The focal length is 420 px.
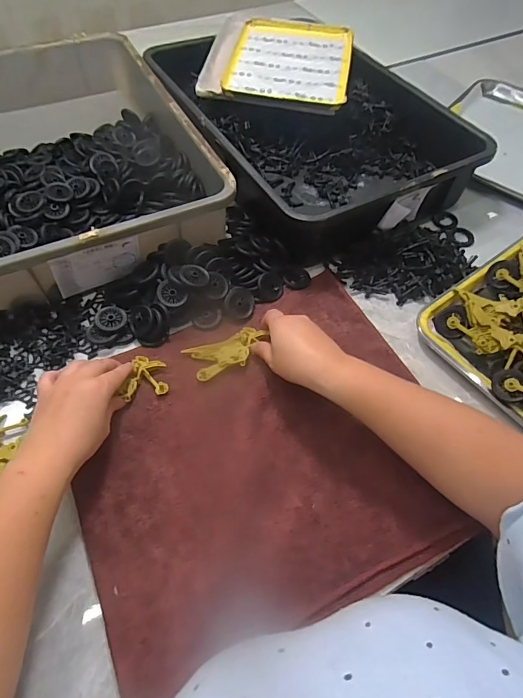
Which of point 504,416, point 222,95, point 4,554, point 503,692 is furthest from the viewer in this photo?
point 222,95

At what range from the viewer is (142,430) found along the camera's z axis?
451 millimetres

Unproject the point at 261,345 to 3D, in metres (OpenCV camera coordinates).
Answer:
(0.000, -0.005, 0.497)

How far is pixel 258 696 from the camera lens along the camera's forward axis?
256 mm

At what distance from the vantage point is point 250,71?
0.72 metres

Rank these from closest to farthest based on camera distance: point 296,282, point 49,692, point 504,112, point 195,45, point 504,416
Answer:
point 49,692 < point 504,416 < point 296,282 < point 195,45 < point 504,112

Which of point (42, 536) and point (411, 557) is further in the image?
point (411, 557)

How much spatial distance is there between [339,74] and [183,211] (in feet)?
1.38

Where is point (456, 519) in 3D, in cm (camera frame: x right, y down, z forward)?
(18.8, 16.5, 40.7)

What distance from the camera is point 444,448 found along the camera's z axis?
0.35 m

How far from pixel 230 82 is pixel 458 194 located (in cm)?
41.4

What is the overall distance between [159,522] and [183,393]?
139 millimetres

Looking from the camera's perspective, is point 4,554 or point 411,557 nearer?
point 4,554

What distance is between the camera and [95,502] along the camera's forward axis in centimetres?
40.8

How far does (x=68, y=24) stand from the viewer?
2.17 metres

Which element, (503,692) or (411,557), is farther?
(411,557)

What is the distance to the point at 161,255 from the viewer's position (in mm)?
531

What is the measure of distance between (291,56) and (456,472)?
0.75 meters

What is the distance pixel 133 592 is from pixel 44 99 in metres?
0.88

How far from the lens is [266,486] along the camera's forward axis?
416mm

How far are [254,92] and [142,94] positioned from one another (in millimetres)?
282

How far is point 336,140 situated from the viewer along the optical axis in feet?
2.42

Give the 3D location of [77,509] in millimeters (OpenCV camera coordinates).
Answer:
(-178, 155, 407)
